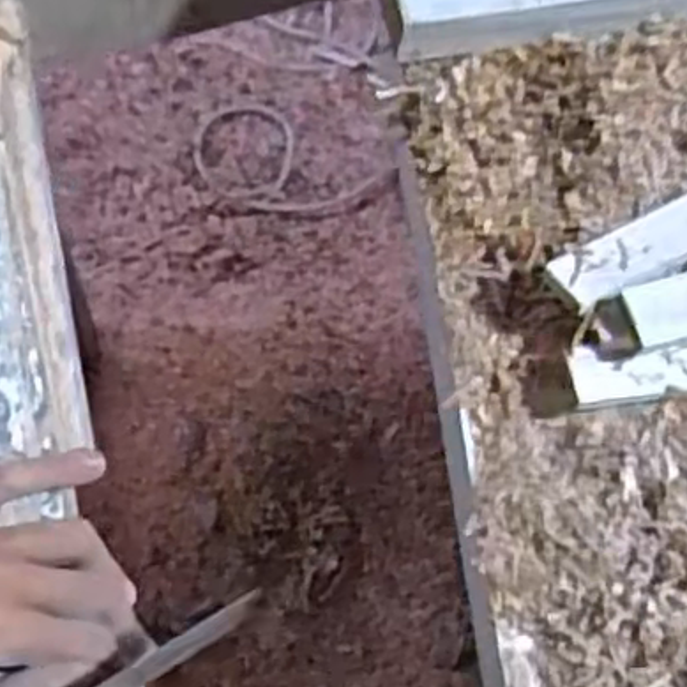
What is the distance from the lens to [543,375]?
1.401ft

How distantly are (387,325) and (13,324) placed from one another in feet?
1.856

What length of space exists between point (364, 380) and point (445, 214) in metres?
0.457

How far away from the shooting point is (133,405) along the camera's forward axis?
34.87 inches

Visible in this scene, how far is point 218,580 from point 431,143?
44.8 centimetres

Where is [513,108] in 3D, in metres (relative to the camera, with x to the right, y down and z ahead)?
(0.069, -0.095, 0.472)

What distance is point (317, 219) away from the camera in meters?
1.077

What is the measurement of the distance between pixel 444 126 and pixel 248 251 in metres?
0.579

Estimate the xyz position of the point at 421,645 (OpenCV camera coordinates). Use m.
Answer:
(0.056, 0.220, 0.768)

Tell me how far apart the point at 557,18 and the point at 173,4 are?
0.263 metres

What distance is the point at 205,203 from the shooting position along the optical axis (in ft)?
3.565

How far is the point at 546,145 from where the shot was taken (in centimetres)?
46.5

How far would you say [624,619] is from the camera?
0.386 meters

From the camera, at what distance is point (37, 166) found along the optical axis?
0.494 m

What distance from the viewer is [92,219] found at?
1.091m

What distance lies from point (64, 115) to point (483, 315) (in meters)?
0.831

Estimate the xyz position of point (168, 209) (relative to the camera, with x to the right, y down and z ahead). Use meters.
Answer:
(-0.176, -0.130, 1.091)

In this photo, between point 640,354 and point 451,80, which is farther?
point 451,80

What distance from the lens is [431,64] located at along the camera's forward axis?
0.474 meters
